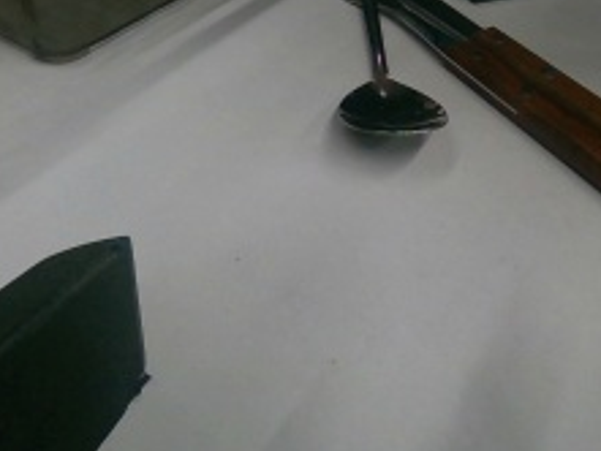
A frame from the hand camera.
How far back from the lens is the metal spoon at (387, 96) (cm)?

20.0

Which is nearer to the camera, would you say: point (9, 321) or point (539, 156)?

point (9, 321)

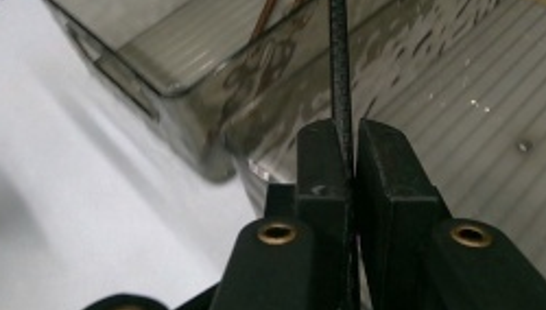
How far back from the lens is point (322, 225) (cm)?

7.5

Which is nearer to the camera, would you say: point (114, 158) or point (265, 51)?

point (265, 51)

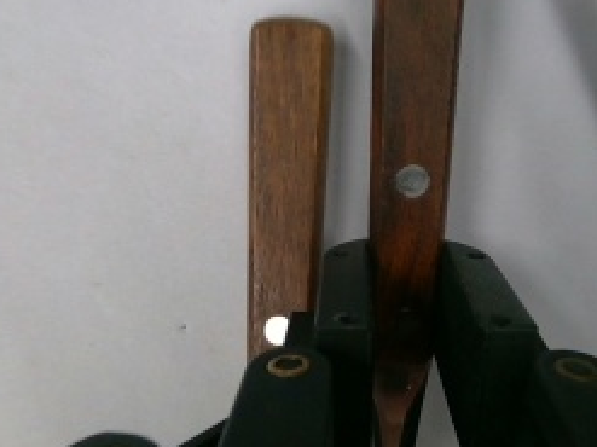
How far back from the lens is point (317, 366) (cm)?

6.7

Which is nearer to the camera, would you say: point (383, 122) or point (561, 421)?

point (561, 421)

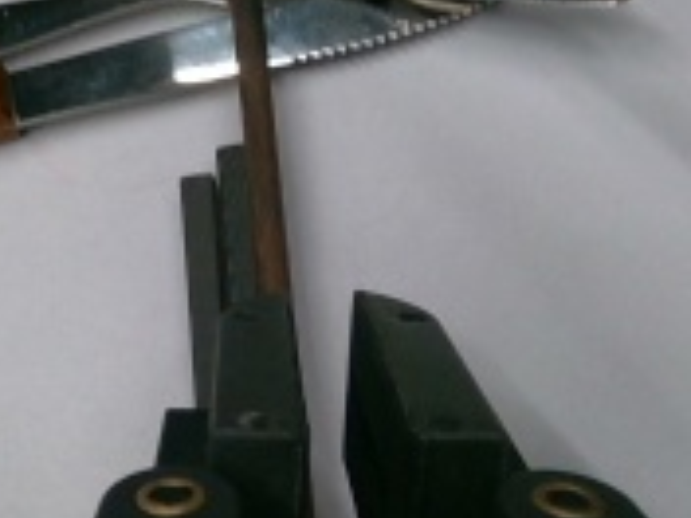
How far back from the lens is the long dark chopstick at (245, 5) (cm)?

16.1

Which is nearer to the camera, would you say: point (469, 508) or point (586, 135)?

point (469, 508)

